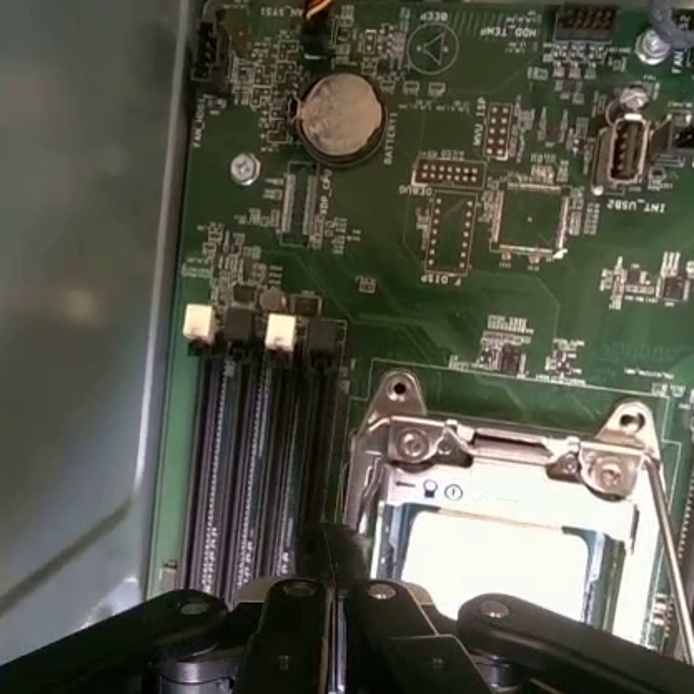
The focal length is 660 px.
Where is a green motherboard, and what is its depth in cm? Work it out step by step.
Location: (565, 235)
Edge pixels: (486, 420), (503, 6)
Span in pixels = √((503 - 486)² + (420 - 6)²) = 414 px
Real span ≈ 10.1 cm
Distance = focal length · real span / span in pixels = 660 · 10.1 / 414 = 16.1 cm
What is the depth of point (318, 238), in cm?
17.0
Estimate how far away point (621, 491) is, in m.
0.15
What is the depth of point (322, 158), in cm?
16.5
